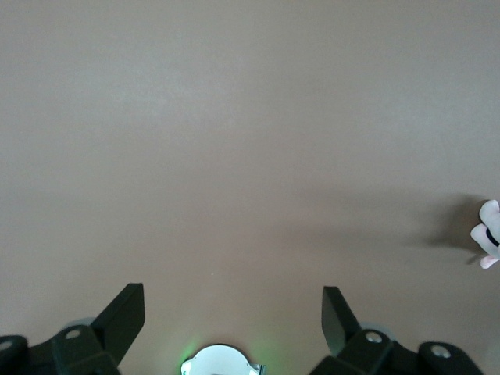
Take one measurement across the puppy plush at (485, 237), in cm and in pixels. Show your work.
Real span ~ 13.6 cm
Edges: (485, 203), (485, 268)
Apparent span = 268 - 203 = 65 px
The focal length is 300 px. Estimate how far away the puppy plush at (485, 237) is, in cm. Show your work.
Depth = focal length * real span / apparent span = 300 * 13.6 / 65 = 62.8 cm
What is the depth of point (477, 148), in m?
0.599
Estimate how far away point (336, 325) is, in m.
0.122
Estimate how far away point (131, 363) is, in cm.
72.9
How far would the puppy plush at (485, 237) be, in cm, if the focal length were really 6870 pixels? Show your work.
Depth = focal length * real span / apparent span = 6870 * 13.6 / 65 = 1437.4 cm
